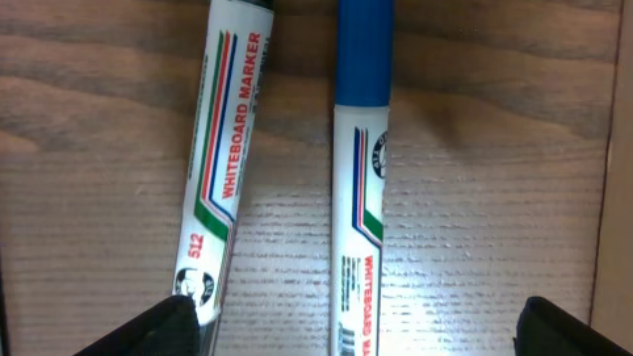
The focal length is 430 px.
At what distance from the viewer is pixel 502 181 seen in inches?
5.15

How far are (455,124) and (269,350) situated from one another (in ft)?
0.325

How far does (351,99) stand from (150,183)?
0.225ft

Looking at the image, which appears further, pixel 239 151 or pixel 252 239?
pixel 252 239

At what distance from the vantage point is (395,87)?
124 millimetres

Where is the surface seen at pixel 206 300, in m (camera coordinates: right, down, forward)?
(-0.032, 0.036, 0.129)

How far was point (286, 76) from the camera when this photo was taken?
0.125 metres

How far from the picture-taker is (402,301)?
0.144 metres

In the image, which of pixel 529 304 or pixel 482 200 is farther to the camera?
pixel 482 200

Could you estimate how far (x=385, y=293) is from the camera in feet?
0.470

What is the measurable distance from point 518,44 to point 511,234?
0.060 metres

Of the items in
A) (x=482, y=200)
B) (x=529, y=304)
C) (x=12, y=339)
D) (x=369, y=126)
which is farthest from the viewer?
(x=12, y=339)

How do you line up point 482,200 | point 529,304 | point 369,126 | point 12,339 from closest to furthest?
point 529,304
point 369,126
point 482,200
point 12,339

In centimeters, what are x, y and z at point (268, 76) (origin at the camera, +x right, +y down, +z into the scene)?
(-1.4, -2.9, 12.5)

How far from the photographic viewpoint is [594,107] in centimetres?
12.3

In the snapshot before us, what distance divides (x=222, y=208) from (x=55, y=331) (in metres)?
0.082

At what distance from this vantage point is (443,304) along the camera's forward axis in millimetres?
143

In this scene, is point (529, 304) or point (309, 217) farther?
point (309, 217)

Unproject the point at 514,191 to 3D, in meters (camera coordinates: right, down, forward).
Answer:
(0.063, 0.004, 0.131)

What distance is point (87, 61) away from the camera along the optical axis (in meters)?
0.127

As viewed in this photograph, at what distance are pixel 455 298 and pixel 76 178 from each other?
12.7 centimetres

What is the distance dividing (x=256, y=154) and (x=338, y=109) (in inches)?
1.24

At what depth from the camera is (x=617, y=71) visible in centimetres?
11.6
